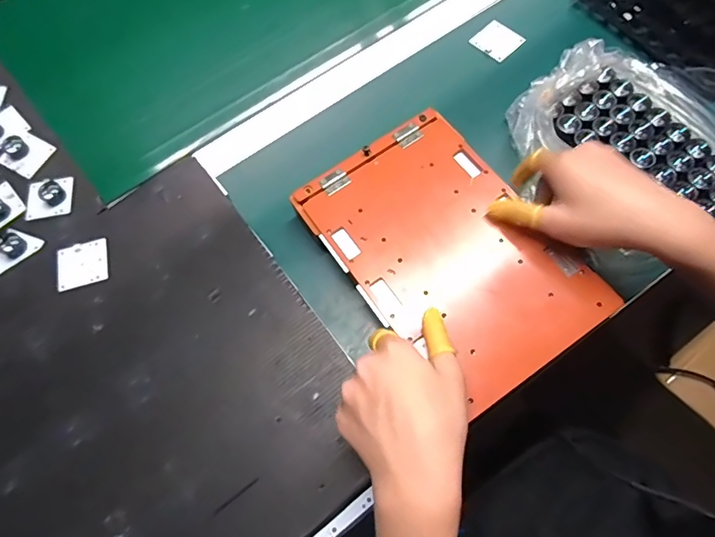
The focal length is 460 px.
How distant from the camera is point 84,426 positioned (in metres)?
0.40

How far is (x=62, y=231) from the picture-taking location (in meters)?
0.47

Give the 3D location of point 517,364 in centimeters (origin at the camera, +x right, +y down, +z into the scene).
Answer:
(12.4, 7.4, 35.9)

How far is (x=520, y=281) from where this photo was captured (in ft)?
1.25

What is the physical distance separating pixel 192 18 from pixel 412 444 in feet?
3.33

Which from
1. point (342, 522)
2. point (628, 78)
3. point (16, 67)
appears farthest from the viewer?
point (16, 67)

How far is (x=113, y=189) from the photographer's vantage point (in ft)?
3.34

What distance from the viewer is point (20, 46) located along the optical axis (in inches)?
33.22

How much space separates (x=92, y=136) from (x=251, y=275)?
0.76 metres

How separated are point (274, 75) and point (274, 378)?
90.3 centimetres

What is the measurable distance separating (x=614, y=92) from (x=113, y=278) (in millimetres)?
525

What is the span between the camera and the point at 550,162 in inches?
14.32

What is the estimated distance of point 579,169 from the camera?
350 millimetres

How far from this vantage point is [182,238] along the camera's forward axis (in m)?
0.45

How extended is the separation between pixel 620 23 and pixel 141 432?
2.072ft

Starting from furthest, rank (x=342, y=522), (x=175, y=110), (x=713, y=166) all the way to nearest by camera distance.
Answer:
(x=175, y=110) → (x=713, y=166) → (x=342, y=522)

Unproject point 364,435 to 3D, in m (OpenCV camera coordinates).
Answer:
(0.005, 0.108, 0.301)

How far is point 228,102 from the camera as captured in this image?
1113mm

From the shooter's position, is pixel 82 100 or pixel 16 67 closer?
pixel 16 67

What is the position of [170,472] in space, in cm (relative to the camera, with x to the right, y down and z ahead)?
(-15.1, 16.4, 37.3)

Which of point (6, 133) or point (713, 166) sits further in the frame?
point (6, 133)

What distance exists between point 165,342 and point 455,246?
27.1 centimetres
